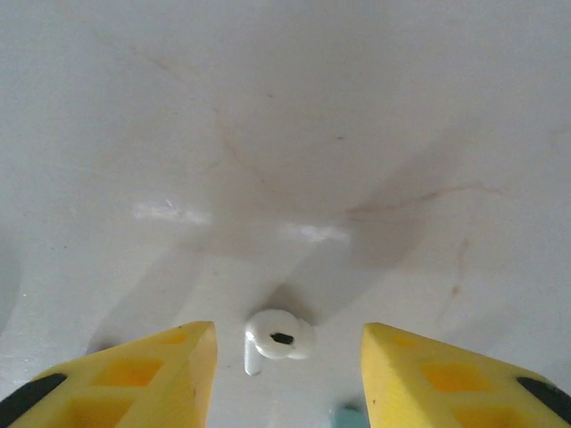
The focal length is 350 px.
<question>How far is the white earbud seen at (277, 334) from me, looking through this camera?
1: 4.6in
2: 7.1in</question>
<answer>1</answer>
